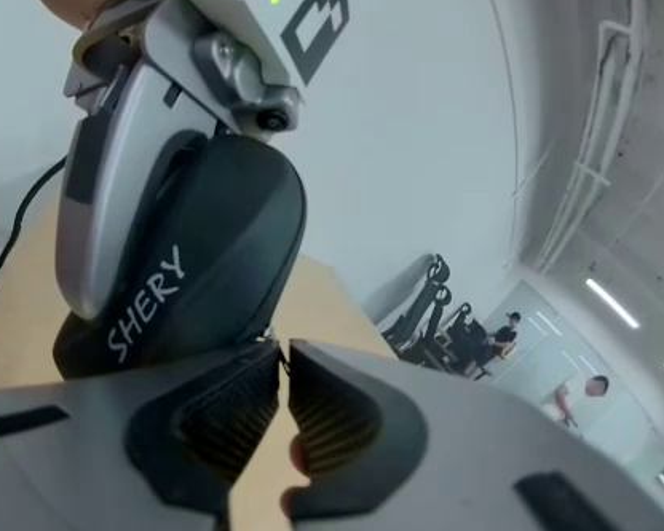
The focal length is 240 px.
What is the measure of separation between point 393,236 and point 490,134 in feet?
2.70

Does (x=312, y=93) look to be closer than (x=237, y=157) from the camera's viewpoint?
No

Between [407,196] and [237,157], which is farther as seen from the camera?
[407,196]

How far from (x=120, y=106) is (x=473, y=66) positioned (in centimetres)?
126.9

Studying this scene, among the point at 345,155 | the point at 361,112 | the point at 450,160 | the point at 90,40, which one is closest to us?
the point at 90,40

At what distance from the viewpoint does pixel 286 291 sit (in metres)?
0.63

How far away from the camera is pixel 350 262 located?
120.4 centimetres

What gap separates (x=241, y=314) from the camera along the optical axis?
10.4cm

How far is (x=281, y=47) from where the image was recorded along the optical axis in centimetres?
8.1

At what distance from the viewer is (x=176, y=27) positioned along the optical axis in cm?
5.3

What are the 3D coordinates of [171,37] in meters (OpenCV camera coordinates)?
(-0.060, -0.088, 0.054)

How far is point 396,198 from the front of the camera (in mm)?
1061

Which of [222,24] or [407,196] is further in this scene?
[407,196]

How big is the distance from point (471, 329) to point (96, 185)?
10.712ft

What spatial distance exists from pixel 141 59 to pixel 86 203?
0.203 ft

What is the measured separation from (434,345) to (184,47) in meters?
2.27

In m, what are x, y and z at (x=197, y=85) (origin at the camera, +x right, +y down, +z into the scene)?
(-0.060, -0.082, 0.080)

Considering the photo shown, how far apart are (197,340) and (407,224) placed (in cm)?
126.2

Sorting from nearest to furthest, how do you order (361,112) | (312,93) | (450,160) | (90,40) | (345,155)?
(90,40) → (312,93) → (361,112) → (345,155) → (450,160)

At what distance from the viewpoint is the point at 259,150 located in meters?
0.10

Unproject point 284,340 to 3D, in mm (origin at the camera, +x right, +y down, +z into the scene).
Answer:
(-89, 149, 470)

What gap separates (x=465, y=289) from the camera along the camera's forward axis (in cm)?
293.6

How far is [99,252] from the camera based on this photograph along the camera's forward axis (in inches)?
2.72
